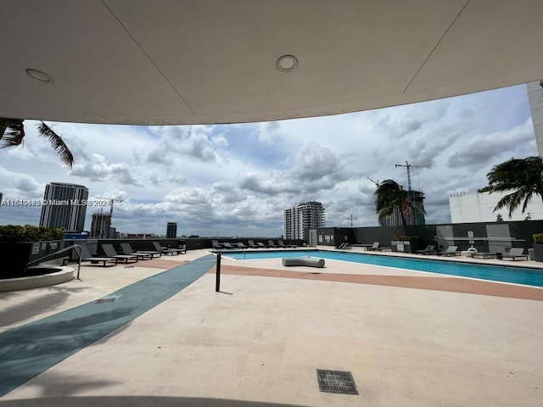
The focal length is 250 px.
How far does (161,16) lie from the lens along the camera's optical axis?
1767 mm

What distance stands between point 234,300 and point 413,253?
19.0 m

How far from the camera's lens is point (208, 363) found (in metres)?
3.03

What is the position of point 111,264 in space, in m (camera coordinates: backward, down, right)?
(-11.73, 2.83, -7.47)

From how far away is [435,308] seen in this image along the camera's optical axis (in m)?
5.47

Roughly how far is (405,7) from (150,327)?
505 cm

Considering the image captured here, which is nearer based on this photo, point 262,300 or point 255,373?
point 255,373

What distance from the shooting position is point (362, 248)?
25.8 m

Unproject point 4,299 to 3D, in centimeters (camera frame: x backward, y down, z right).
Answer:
(-566, 217, -601)

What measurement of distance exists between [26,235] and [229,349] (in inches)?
309

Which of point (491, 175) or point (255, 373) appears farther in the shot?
point (491, 175)

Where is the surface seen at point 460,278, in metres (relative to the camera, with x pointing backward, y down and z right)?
(-9.32, 2.79, 7.01)

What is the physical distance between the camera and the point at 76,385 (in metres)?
2.56

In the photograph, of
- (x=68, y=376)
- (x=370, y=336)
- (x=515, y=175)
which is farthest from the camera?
(x=515, y=175)

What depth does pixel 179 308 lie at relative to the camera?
5.15 m

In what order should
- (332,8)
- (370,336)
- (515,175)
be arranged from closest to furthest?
(332,8) < (370,336) < (515,175)

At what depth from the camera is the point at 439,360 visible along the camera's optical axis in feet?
10.5

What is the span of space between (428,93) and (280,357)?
351 centimetres

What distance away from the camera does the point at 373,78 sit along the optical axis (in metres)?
2.37

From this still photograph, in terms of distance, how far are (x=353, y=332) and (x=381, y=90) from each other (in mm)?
3592

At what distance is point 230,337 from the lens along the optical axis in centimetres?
378

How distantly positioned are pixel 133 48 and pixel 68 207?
105 ft
